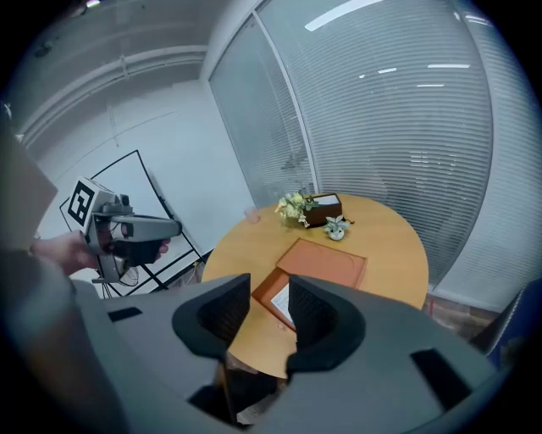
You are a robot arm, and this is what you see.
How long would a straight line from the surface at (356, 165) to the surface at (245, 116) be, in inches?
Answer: Looks like 47.1 in.
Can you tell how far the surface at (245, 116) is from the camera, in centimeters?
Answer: About 116.5 cm.
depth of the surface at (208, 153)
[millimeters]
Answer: Its depth is about 1577 mm.
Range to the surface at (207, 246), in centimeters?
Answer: Somewhere near 183.9 cm.
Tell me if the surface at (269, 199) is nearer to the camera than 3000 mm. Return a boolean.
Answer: true
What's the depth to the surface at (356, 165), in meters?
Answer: About 0.698 m.
